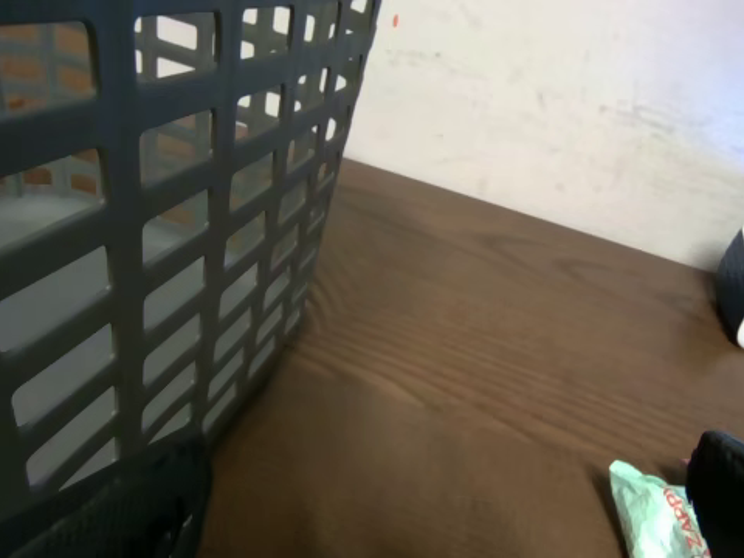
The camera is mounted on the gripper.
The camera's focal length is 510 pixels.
**sideways offset the grey basket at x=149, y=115 vs gripper
Report lengths in mm. A rough figure will do. Answer in a sentence.**
The arm's lateral step to align the jaws with the grey basket is 63 mm left.

**Could you work out how far sideways the hand has to go to line up with the teal packet? Report lengths in mm. A rough figure will do. Answer in a sentence.**
The TCP must translate sideways to align with the teal packet, by 111 mm right.

**My hand camera: how far up or down to the teal packet from my aim? Report lengths in mm. A rough figure will do. Answer in a sentence.**
According to the wrist camera, the teal packet sits relative to the claw's center line at 155 mm down.

**How far up or down in the gripper frame must the TCP shift to be aligned with the grey basket? Report lengths in mm. A rough figure will do. Answer in a sentence.**
Looking through the wrist camera, the vertical separation between the gripper's forward line and the grey basket is 57 mm up.

